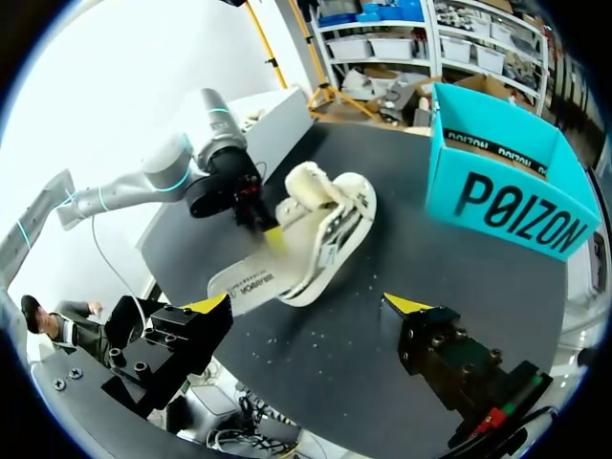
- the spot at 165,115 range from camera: 105cm
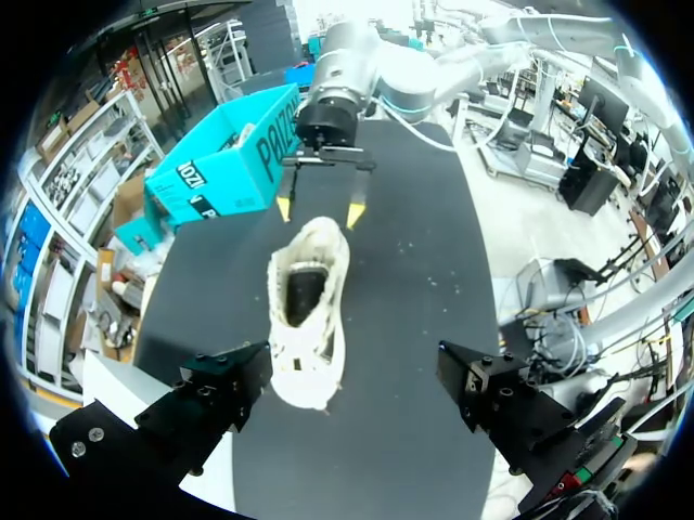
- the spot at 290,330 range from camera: 22cm
